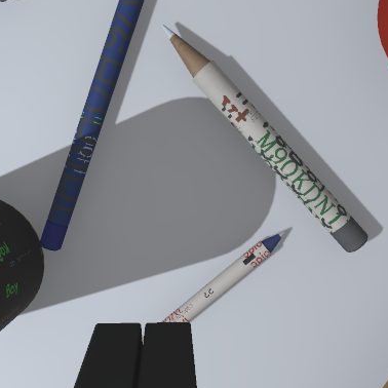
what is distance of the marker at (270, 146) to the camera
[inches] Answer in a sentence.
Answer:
The z-distance from the camera to the marker at (270, 146) is 8.1 in.
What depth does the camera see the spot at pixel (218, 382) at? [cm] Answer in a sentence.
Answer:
The depth of the spot at pixel (218, 382) is 23.2 cm.
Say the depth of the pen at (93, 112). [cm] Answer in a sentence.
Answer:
The depth of the pen at (93, 112) is 20.9 cm.
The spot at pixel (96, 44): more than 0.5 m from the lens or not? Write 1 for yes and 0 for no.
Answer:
0
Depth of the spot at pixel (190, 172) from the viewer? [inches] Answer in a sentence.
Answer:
The distance between the lens and the spot at pixel (190, 172) is 8.7 in.
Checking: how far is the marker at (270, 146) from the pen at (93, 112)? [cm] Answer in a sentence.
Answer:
A straight line from the marker at (270, 146) to the pen at (93, 112) would be 8.1 cm long.
